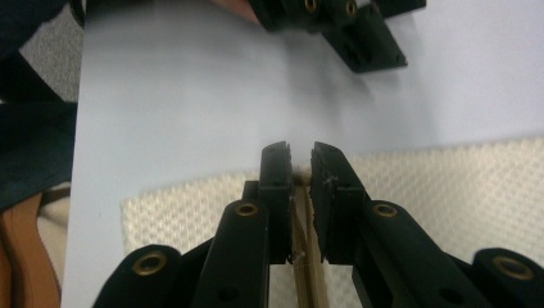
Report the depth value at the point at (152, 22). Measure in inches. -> 6.5 inches
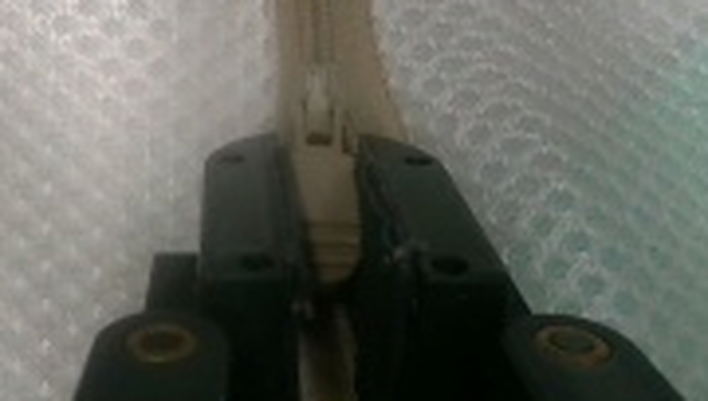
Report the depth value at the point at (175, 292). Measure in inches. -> 3.2 inches
